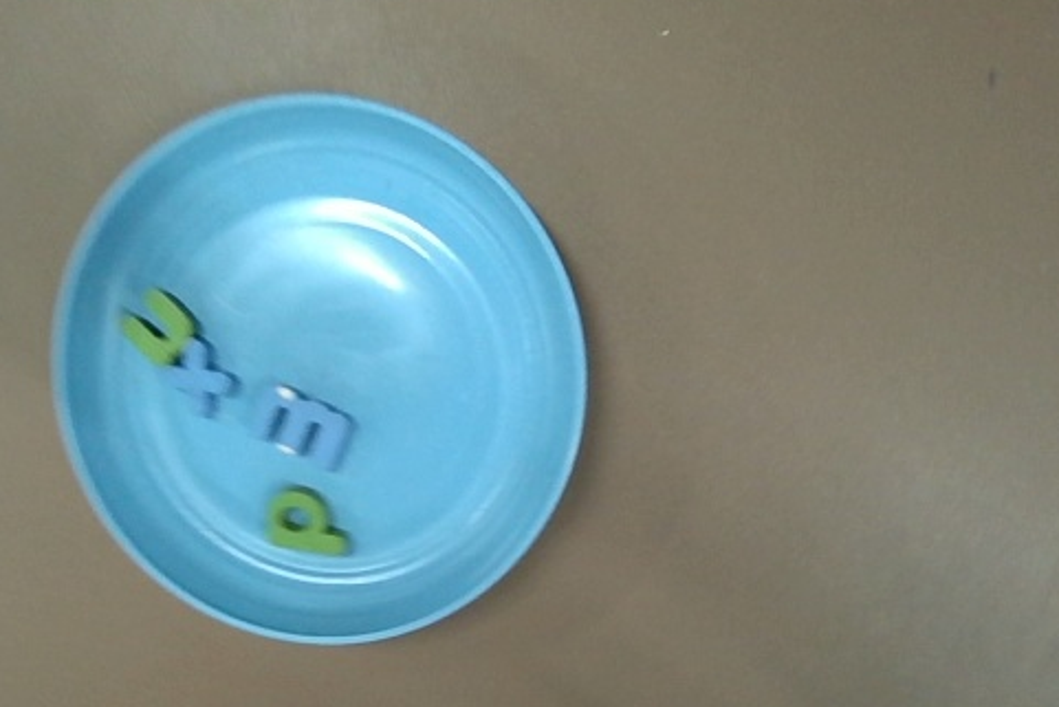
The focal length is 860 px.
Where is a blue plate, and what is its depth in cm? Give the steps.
Location: (320, 362)
Endpoints: (319, 95), (319, 642)
Apparent span = 642 - 95 = 547 px
Physical span ≈ 19.9 cm
Distance = focal length · physical span / apparent span = 860 · 19.9 / 547 = 31.3 cm
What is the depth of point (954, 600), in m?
0.321
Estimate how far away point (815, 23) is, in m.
0.293
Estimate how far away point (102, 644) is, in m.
0.370
